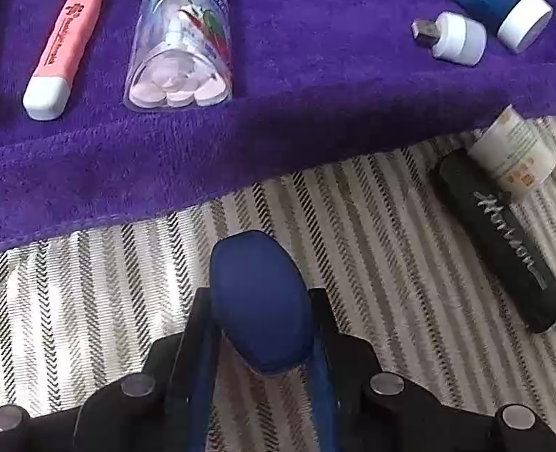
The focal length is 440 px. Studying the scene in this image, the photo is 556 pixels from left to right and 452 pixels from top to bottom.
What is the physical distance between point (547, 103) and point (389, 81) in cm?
10.5

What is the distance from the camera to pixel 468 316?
0.484ft

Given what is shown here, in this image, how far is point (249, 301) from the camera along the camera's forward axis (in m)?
0.101

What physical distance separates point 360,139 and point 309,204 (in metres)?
0.030

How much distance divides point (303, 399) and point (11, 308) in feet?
0.327

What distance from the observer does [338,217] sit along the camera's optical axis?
15.7 centimetres

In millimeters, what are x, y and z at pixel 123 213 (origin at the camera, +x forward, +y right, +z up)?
(140, -51, 4)

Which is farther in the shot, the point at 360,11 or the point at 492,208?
the point at 360,11

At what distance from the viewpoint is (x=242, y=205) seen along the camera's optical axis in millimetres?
154

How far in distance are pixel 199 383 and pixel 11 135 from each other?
0.408 feet

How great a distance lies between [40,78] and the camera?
145 mm

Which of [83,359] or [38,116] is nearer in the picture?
[83,359]

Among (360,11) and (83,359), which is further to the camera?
(360,11)

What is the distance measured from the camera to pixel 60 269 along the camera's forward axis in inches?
5.27

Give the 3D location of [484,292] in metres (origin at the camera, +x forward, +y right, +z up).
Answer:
(0.153, 0.078, -0.026)

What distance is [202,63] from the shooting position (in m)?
0.141

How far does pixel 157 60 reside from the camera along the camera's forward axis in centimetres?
13.7

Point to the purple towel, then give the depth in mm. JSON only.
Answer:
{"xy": [303, 93], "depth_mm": 129}
